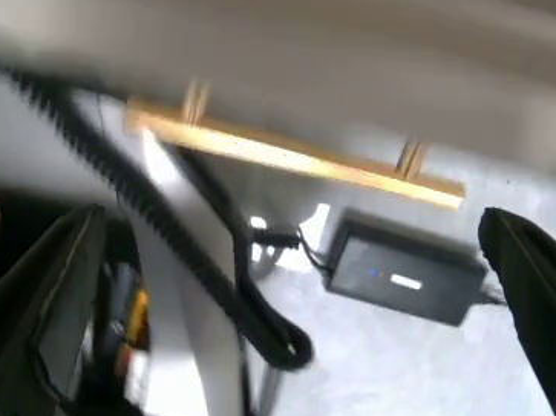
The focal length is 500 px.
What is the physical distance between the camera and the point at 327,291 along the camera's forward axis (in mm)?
643

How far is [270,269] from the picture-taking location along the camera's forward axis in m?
0.632

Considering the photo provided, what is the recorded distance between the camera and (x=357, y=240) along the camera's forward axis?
62.8 centimetres

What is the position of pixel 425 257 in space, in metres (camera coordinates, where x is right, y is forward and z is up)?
(0.184, 0.636, -0.063)

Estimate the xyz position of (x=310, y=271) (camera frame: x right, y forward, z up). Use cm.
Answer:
(4.0, 64.1, -8.2)

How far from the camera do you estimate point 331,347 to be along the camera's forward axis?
0.660 meters

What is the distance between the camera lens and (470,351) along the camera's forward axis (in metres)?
0.661

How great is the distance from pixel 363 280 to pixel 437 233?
0.363 ft

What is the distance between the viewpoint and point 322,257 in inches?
25.10

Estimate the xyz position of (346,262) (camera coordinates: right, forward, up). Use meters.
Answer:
(0.085, 0.631, -0.068)

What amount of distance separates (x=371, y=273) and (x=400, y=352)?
0.401 feet

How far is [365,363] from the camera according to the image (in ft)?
2.189

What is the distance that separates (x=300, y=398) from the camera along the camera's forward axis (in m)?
0.683

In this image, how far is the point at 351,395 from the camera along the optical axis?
2.230 ft
